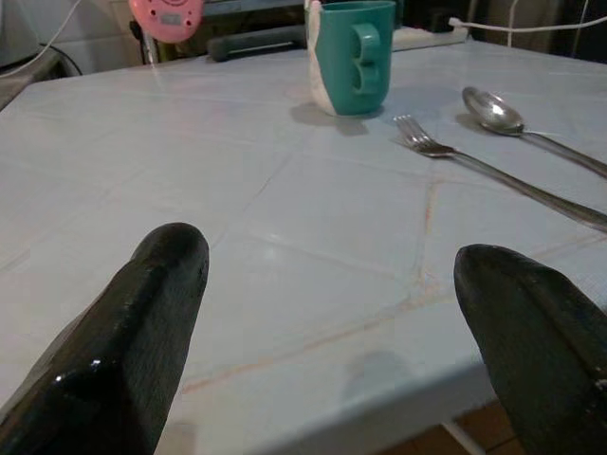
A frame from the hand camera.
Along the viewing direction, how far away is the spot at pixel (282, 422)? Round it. Looks like 13 centimeters.
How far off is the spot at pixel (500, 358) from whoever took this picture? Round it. 8 centimeters.
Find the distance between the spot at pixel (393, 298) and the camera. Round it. Depth: 17 centimeters.
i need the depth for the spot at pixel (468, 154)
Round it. Somewhere near 29 centimeters.
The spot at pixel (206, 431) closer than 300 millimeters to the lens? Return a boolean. True
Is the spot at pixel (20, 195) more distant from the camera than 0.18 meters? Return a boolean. True
